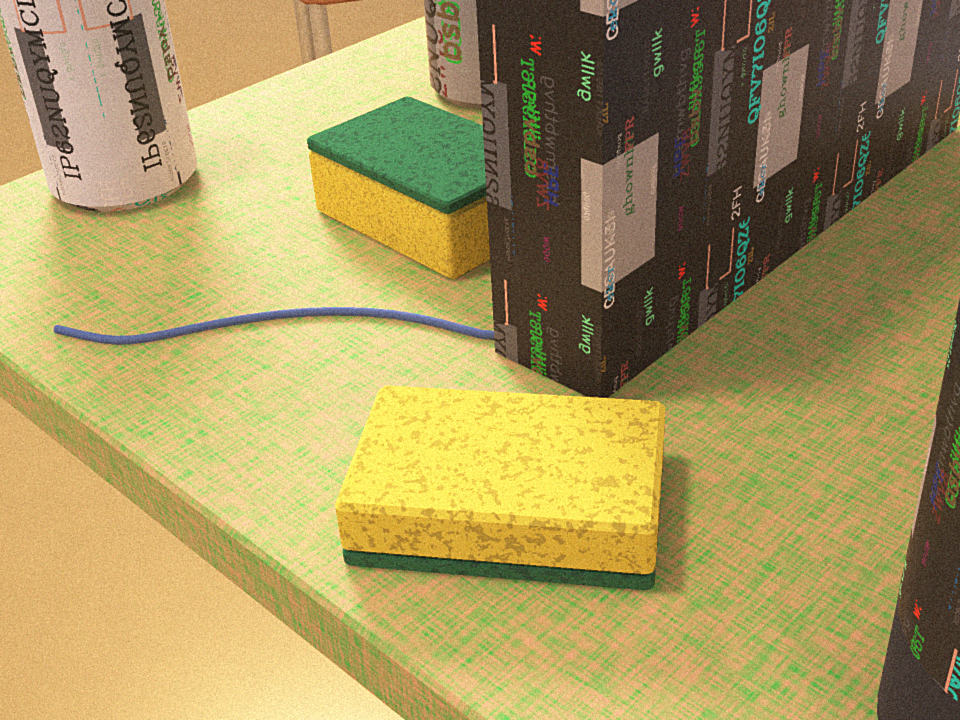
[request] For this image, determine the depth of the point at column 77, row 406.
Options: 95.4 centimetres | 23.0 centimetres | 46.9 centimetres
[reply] 46.9 centimetres
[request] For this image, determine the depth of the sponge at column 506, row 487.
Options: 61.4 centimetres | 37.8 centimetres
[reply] 37.8 centimetres
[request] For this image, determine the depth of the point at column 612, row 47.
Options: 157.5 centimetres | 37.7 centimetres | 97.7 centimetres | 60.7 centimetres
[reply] 37.7 centimetres
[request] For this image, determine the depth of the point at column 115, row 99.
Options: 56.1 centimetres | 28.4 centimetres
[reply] 56.1 centimetres
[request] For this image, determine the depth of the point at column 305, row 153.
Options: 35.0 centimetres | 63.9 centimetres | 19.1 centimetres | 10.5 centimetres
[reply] 63.9 centimetres
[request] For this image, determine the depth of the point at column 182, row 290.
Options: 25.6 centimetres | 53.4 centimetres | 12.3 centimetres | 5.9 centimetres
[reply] 53.4 centimetres
